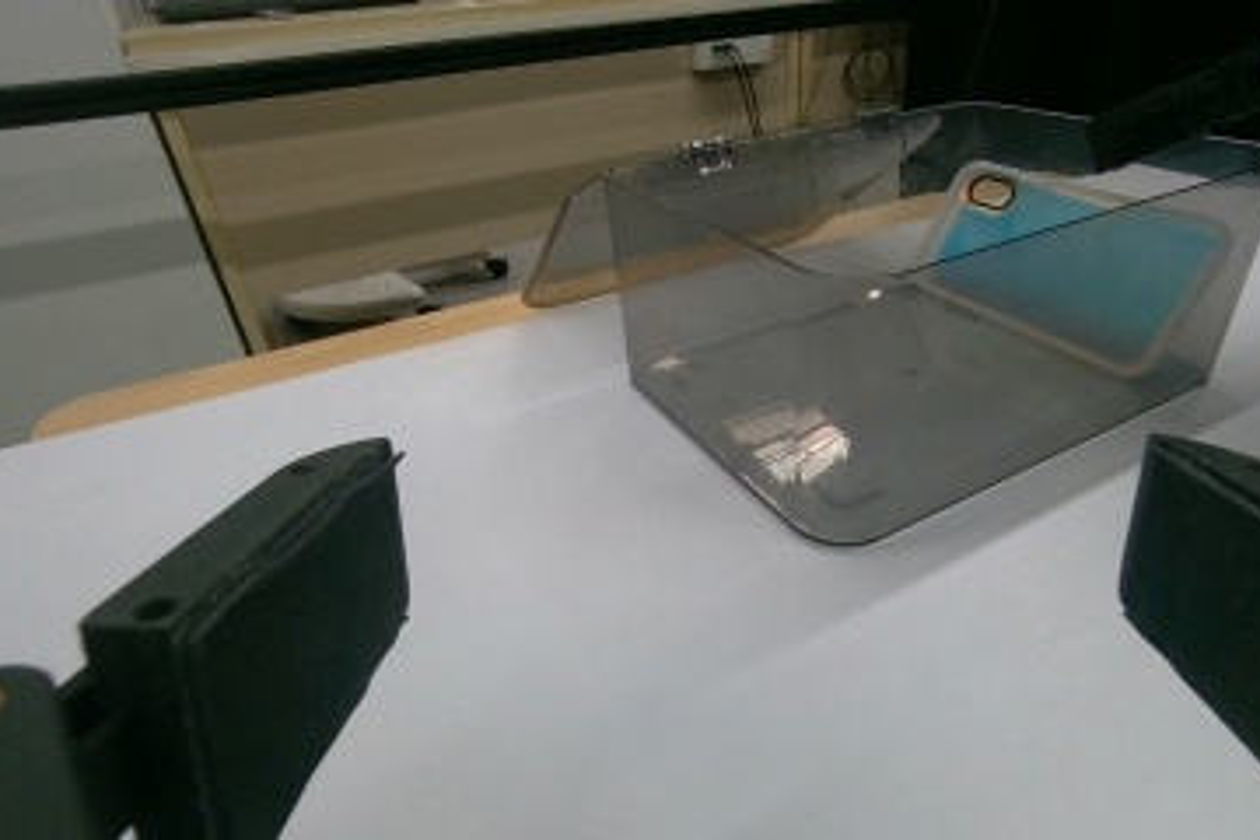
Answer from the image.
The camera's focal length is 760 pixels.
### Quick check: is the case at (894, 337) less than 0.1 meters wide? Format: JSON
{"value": false}

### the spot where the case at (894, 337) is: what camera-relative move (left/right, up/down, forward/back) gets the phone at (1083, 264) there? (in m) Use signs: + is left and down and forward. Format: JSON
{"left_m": 0.07, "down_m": 0.03, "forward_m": -0.03}

